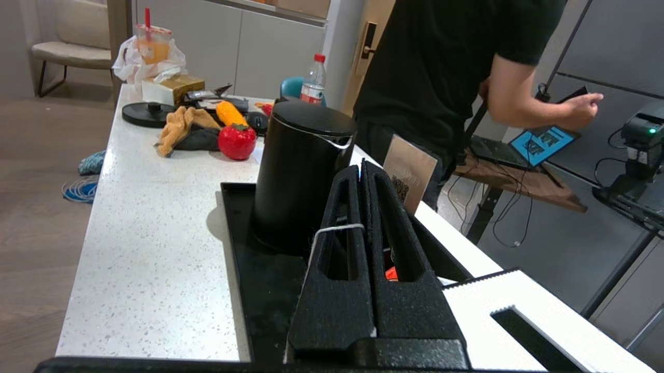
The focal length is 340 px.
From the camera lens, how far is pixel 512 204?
1.395 meters

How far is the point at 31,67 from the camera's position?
2859 mm

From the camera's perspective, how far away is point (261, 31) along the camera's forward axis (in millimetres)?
2006

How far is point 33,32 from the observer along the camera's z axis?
9.531 feet

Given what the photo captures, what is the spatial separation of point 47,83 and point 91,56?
58.7 centimetres

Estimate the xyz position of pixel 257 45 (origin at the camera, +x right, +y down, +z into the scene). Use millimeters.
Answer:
(-471, -850, 2029)

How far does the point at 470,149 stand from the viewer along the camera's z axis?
1.276 meters

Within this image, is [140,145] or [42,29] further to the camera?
[42,29]

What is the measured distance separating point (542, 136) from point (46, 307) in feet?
6.463

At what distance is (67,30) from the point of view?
3140 millimetres

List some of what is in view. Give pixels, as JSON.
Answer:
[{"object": "string", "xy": [332, 228]}]

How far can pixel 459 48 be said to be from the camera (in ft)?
2.478

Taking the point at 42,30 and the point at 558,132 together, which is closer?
the point at 558,132

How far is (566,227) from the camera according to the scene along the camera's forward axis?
4.023 ft

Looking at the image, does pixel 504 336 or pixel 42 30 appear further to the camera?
pixel 42 30

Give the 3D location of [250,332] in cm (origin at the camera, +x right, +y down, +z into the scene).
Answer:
(-8.4, 14.8, 33.2)

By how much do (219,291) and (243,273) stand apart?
0.037 m

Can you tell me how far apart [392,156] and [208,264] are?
0.320 m
